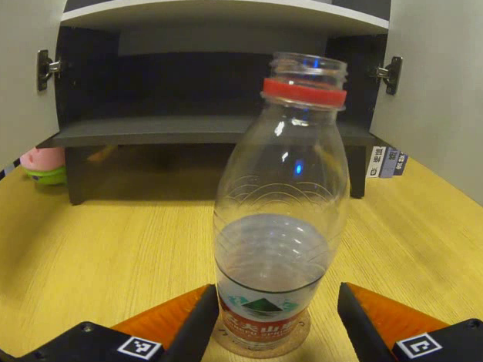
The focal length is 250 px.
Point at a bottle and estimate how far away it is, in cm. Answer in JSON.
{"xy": [283, 188], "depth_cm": 8.1}
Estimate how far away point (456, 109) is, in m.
0.188
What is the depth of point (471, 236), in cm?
30.0
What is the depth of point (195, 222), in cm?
28.5
